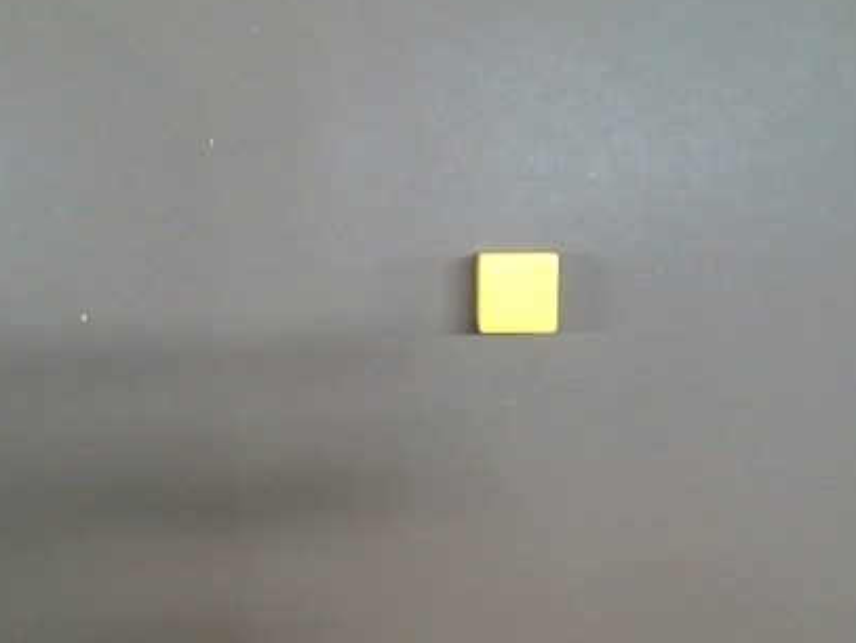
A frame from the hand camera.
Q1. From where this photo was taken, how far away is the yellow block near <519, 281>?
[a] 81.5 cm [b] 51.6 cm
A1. [b] 51.6 cm

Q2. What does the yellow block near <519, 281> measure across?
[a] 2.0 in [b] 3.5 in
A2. [a] 2.0 in

